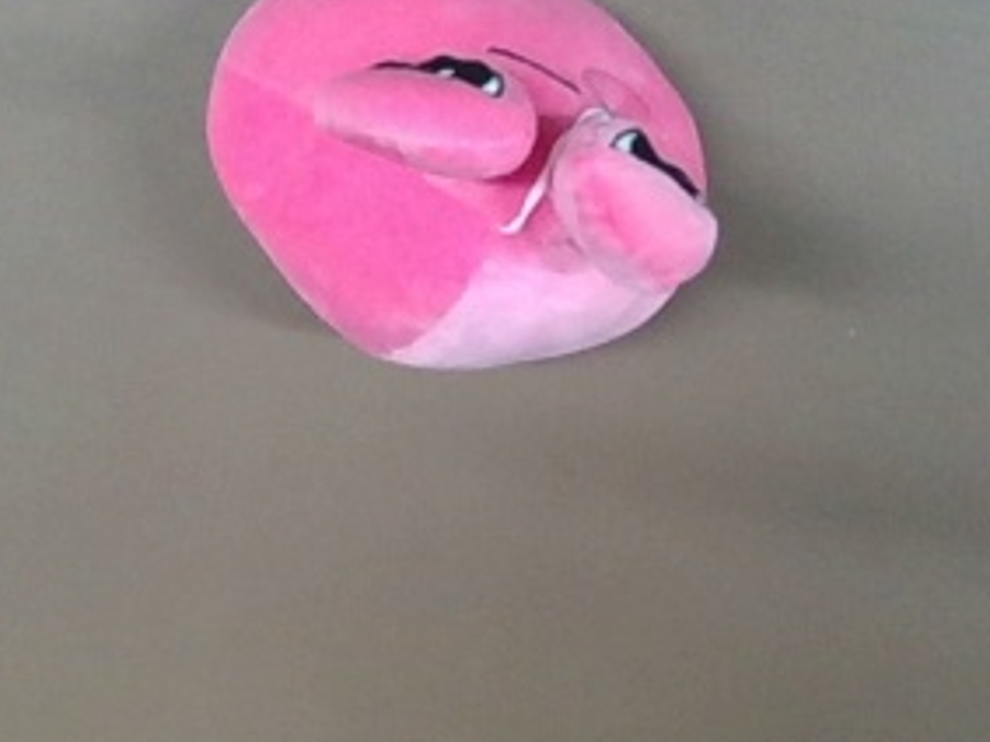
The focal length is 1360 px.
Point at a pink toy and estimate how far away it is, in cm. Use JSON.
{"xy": [456, 152], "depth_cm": 37.7}
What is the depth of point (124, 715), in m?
0.64
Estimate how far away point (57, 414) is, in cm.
59.0
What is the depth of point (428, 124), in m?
0.37
